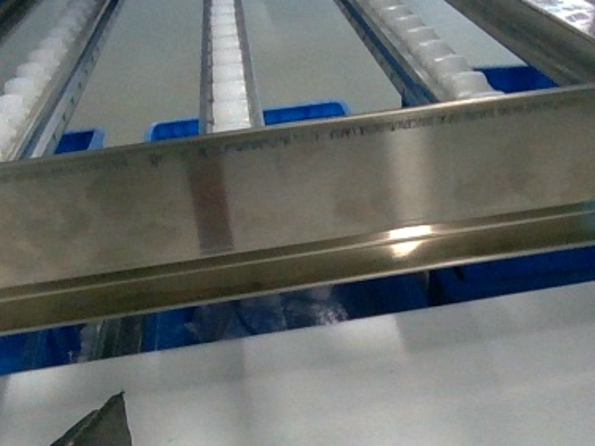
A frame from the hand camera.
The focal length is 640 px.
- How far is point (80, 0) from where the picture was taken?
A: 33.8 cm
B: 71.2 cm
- B
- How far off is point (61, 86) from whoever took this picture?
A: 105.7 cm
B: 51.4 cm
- B
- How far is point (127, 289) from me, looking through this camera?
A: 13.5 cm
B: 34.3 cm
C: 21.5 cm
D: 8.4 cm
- B
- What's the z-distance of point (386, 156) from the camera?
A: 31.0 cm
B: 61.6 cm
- A
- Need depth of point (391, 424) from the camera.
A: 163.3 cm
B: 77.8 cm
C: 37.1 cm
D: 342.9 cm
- C
